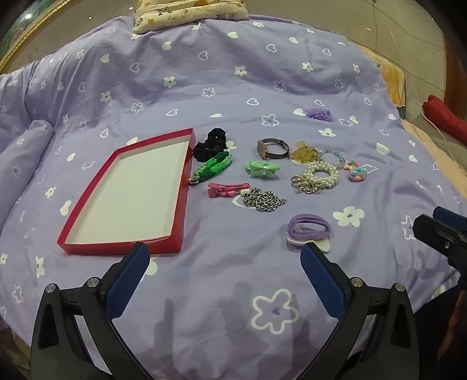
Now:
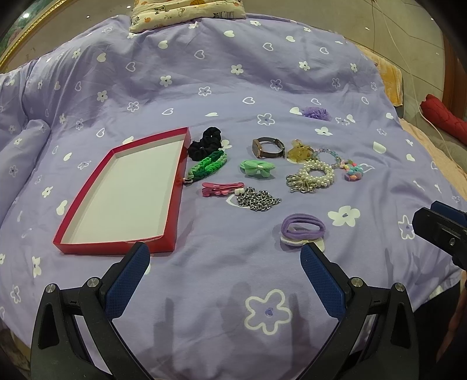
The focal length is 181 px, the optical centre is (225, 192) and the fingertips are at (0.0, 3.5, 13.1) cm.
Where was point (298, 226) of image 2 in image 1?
[304, 226]
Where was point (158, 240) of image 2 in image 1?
[165, 240]
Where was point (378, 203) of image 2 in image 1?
[382, 203]
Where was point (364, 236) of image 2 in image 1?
[368, 236]
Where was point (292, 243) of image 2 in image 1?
[298, 243]
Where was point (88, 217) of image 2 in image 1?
[92, 217]
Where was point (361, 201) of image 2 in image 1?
[365, 201]
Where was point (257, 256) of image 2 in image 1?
[263, 256]
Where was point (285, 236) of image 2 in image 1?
[291, 236]
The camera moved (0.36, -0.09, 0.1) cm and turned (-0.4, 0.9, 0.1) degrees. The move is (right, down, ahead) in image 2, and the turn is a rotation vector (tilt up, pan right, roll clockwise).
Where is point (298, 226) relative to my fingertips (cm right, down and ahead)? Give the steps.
In image 1: (304, 226)
Lens distortion: small
With the camera's turn undone = (304, 226) rotated by (0.4, -0.9, -0.1) degrees = (301, 224)
Disparity in x = 301 - 298 = 3 px, too small to triangulate
Depth by eye ≈ 18.2 cm
Right of the camera ≈ 8.0 cm
Down from the camera ≈ 3.6 cm
Offset = (right, down, depth) - fingertips = (8.0, 3.6, 18.2) - (0.0, 3.5, 13.1) = (8.0, 0.1, 5.1) cm
If I closed now, would that point be between the fingertips? no
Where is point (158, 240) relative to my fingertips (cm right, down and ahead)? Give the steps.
In image 1: (165, 240)
Lens distortion: small
With the camera's turn undone = (165, 240) rotated by (0.4, -0.9, -0.1) degrees = (162, 239)
Disparity in x = 162 - 158 = 4 px, too small to triangulate
Depth by eye ≈ 16.8 cm
Right of the camera ≈ -6.7 cm
Down from the camera ≈ 4.8 cm
Offset = (right, down, depth) - fingertips = (-6.7, 4.8, 16.8) - (0.0, 3.5, 13.1) = (-6.7, 1.3, 3.7) cm
If I closed now, would that point be between the fingertips? no
